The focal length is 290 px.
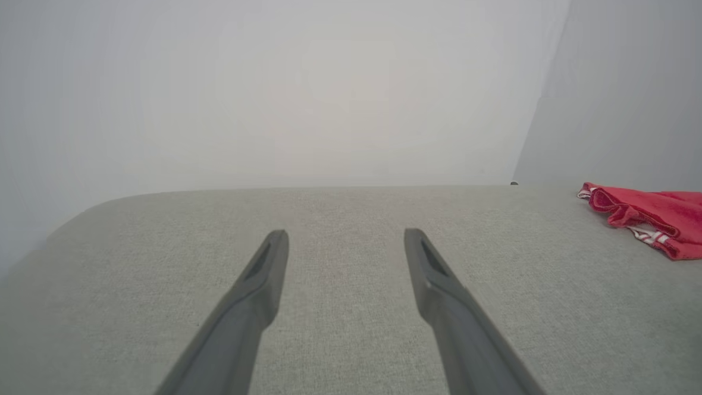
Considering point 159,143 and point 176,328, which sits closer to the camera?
point 176,328

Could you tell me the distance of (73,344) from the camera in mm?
220

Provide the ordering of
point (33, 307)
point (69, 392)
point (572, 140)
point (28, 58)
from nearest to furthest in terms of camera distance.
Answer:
point (69, 392) → point (33, 307) → point (28, 58) → point (572, 140)

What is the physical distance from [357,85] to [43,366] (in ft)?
2.094

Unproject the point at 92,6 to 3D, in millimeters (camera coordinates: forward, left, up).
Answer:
(514, 493, 364)

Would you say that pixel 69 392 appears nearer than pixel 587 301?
Yes

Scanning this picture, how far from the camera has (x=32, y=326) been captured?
23.5 centimetres

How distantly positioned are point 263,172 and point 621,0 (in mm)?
906

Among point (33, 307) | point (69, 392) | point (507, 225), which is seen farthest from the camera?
point (507, 225)

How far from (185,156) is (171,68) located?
0.200m

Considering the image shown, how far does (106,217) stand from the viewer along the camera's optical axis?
0.408 meters

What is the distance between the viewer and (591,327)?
0.252 meters

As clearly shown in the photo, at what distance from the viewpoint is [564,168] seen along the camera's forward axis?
774 millimetres

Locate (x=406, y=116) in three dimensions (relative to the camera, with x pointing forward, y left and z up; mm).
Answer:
(703, -133, 196)

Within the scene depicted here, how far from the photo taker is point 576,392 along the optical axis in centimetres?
20.7

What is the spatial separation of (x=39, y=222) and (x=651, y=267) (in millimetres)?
1254

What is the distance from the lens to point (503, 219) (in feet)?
1.322

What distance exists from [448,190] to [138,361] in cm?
44.5

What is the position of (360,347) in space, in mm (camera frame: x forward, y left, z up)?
(227, -7, -116)

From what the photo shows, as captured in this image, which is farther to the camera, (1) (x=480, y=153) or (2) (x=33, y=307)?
(1) (x=480, y=153)

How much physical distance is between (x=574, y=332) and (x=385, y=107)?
56.0 centimetres

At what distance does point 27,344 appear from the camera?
0.219 metres

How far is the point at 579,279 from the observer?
30.1 cm
